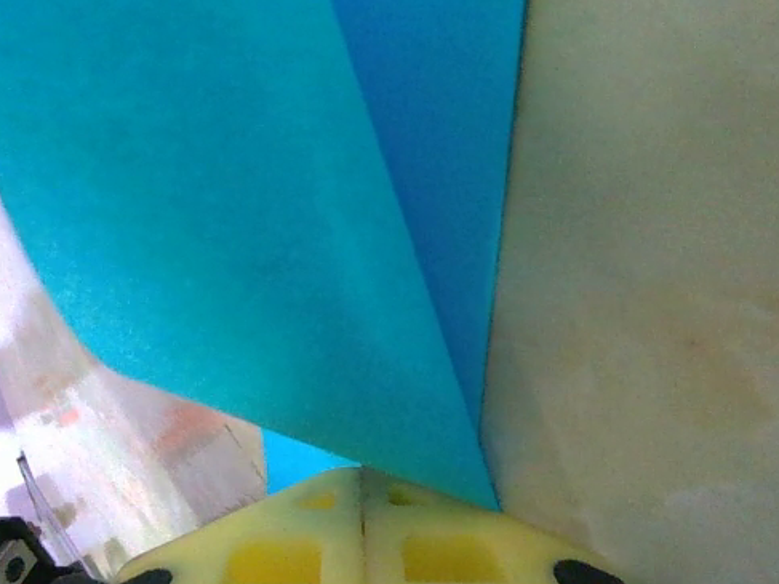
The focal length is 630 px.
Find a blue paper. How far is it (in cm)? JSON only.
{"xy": [135, 21], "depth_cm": 5.1}
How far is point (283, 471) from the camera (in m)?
0.113
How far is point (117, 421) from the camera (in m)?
0.228
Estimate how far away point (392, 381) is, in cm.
6.7
